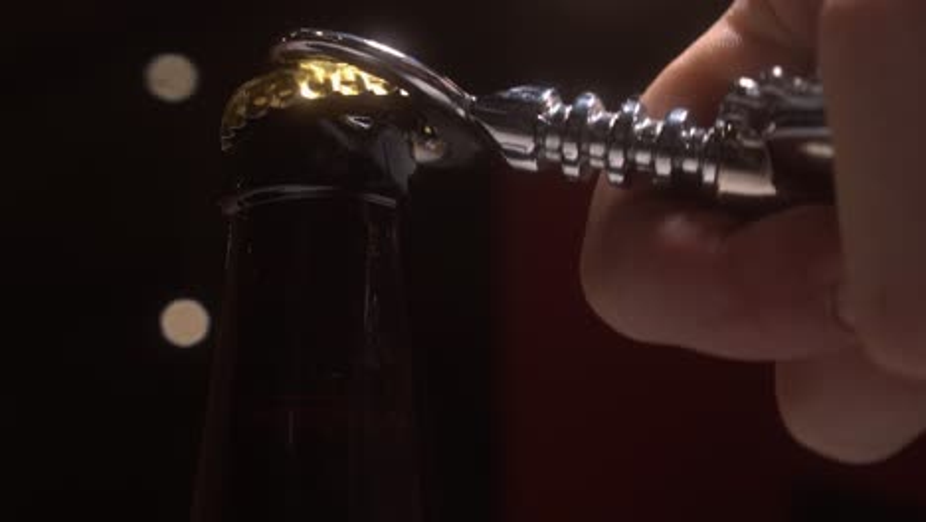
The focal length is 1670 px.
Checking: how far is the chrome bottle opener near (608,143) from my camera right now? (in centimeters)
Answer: 26.1 cm.
